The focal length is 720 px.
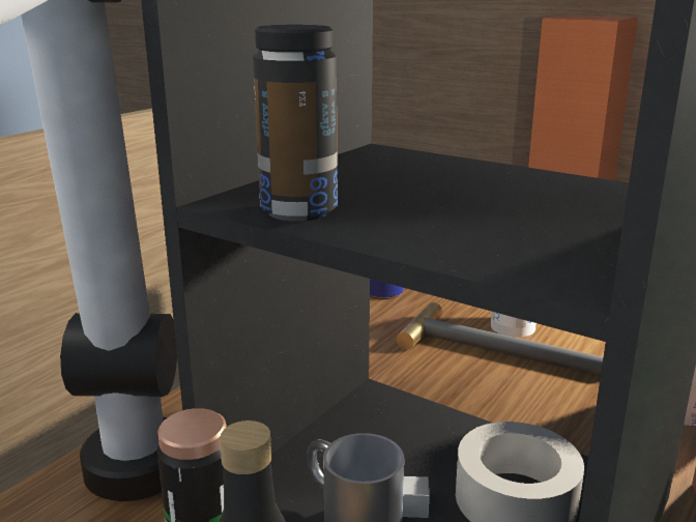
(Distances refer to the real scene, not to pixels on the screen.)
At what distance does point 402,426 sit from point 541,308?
423 mm

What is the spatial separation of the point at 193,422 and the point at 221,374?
0.228 ft

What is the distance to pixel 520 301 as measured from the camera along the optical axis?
42.6 cm

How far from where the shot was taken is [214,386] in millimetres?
665

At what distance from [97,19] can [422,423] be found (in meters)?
0.525

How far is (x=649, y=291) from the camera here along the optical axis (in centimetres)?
39.0

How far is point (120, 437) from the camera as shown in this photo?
0.715 m

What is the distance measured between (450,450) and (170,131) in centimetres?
44.1

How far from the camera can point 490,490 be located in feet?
2.093

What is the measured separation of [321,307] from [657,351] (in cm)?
39.6

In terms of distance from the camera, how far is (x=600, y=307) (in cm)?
40.6

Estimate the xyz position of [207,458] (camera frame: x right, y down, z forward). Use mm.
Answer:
(-113, 160, 588)

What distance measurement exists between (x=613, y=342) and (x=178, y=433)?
0.357m

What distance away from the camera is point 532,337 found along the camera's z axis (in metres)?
1.040

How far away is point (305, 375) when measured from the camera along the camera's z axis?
784mm

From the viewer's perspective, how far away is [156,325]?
68.9 cm

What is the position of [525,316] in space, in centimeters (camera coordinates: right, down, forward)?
(10.5, 3.3, 42.7)

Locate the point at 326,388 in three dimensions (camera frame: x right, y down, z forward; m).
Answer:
(-0.024, 0.146, 0.827)
